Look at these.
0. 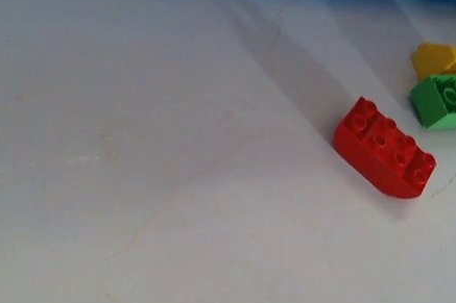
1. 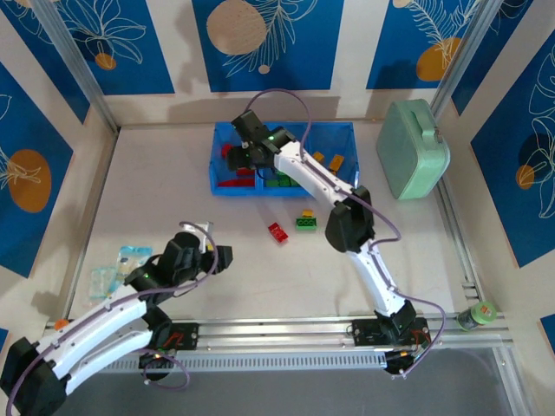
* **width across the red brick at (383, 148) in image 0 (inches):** 1.4
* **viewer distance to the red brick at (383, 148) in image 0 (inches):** 9.3
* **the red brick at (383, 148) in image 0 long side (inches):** 2.5
